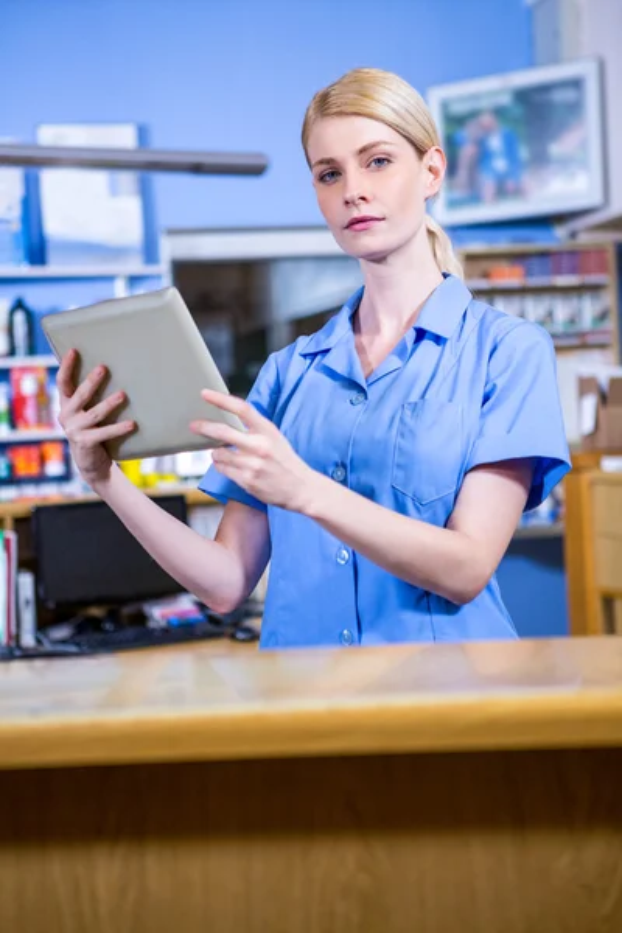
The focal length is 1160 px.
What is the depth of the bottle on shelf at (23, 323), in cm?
594.9
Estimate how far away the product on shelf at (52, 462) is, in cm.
598.0
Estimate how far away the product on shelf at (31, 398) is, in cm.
589.8
